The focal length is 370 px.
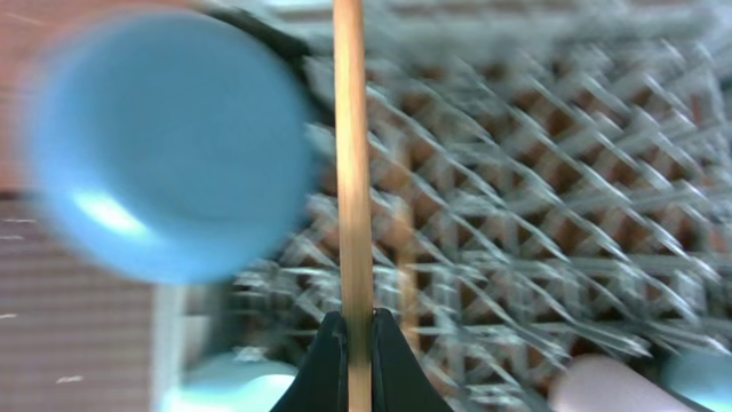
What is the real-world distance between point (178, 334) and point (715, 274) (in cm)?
43.1

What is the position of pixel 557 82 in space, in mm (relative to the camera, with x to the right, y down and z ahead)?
(176, -109, 331)

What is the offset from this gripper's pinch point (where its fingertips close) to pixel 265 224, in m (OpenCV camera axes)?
(-0.066, -0.021, 0.163)

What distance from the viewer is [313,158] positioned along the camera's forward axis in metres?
0.29

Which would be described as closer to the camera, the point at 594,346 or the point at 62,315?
the point at 594,346

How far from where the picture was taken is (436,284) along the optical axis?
33.5cm

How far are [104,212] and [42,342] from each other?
9.67 inches

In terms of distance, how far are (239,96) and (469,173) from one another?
21.1cm

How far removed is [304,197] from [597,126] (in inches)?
10.52

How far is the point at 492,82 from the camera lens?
0.34 meters

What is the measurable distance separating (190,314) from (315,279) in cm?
10.8

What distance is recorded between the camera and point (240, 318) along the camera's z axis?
33.8 cm

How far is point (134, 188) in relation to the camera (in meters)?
0.21

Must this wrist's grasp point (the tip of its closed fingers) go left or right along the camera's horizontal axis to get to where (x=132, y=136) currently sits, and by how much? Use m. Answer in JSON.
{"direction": "left", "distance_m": 0.131}

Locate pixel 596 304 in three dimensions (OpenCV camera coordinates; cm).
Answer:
(20.7, 8.9, 32.4)

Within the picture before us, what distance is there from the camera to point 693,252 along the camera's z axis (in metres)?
0.32

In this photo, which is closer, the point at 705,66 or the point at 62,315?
the point at 705,66

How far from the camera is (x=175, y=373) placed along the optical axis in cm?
25.0

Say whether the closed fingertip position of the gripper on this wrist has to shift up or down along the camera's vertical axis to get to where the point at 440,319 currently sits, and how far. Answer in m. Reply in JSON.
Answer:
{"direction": "down", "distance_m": 0.068}

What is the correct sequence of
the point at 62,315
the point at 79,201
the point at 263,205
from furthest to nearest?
the point at 62,315 → the point at 263,205 → the point at 79,201

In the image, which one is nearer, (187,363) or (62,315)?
(187,363)

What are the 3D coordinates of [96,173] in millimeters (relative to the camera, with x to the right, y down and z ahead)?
(-144, -17, 200)

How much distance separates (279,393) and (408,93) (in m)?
0.28

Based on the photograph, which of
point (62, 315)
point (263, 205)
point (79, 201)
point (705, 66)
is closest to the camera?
point (79, 201)

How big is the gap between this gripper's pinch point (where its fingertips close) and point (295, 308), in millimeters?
254

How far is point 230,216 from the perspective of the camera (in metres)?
0.24

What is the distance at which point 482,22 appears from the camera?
29.7cm
